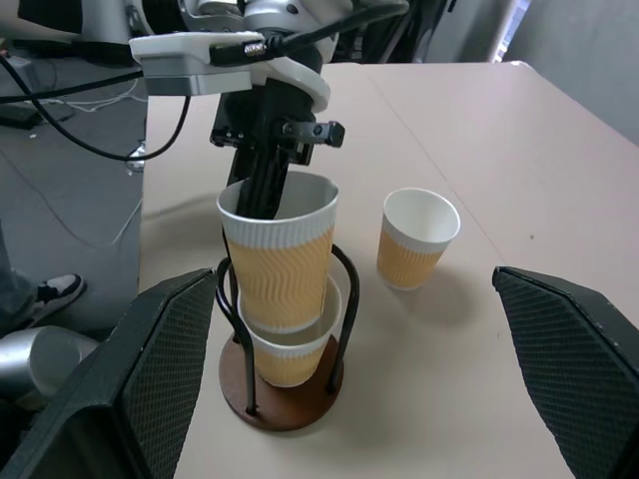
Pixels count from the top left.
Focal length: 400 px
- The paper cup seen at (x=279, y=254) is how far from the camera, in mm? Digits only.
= 209
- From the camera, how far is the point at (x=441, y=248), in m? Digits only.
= 0.350
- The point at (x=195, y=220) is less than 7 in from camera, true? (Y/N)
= N.
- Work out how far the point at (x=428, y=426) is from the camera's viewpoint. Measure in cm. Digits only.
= 31.2
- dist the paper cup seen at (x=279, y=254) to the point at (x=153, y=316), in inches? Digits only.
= 5.5
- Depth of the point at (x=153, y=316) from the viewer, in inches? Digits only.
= 2.8
